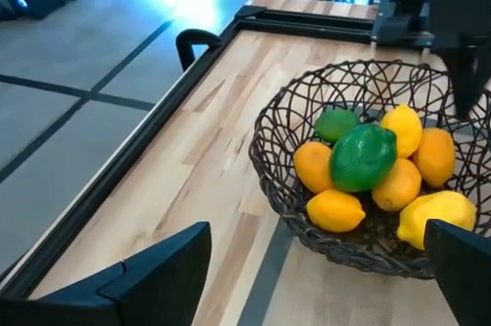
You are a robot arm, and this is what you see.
Still short of the lemon at pixel (x=401, y=122) after the jaws advance 0.2 m straight ahead? (yes/no)

yes

In the left-right direction, how far is the yellow fruit at pixel (x=337, y=214) from the fingers?

0.045 m to the right

Need depth of the lime at pixel (x=337, y=121) from the camera.

~0.442 m

Measure the sideways offset of the lime at pixel (x=337, y=121) from the jaws.

0.056 m to the right

is the lemon at pixel (x=401, y=122) on the gripper's right side
(yes/no)

yes

